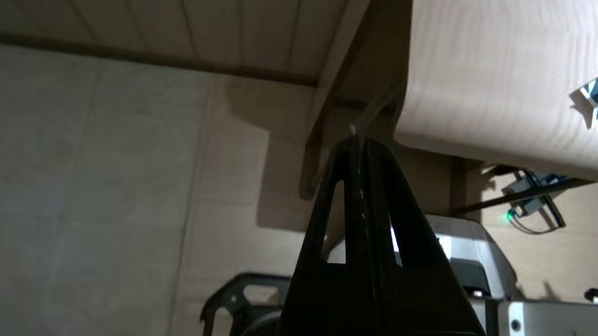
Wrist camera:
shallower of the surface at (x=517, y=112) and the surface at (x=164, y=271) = the surface at (x=517, y=112)
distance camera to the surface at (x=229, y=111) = 1.10 metres
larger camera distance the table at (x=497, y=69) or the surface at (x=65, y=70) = the surface at (x=65, y=70)
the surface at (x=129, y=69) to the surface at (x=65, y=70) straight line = 0.17 metres
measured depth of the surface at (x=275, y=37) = 0.96 metres
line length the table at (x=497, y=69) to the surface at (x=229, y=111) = 0.86 metres
